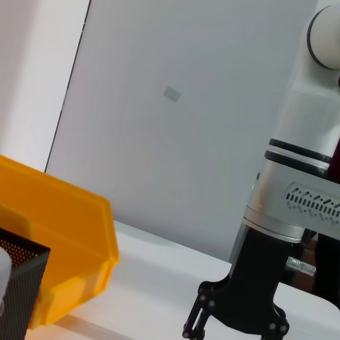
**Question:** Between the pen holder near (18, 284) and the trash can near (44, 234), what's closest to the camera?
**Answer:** The pen holder is the nearer one.

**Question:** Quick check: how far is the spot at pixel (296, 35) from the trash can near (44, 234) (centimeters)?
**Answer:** Estimated: 54.7 cm.

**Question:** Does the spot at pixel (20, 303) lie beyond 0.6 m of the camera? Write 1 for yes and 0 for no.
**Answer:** 0

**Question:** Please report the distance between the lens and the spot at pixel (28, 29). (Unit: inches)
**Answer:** Maybe 26.1 in.

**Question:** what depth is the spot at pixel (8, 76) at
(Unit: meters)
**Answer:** I'd estimate 0.653 m.

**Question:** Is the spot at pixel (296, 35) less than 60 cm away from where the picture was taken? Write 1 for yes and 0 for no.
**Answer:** 0

